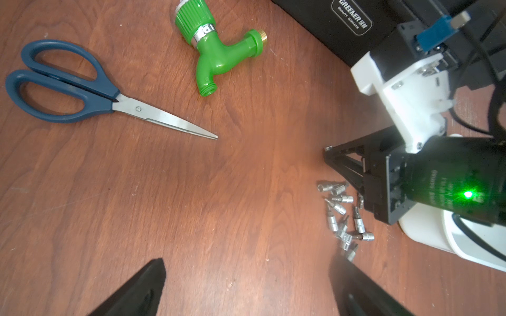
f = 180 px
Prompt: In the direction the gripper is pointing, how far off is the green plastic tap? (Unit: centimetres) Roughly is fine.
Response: 15

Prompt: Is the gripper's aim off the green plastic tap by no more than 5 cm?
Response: no

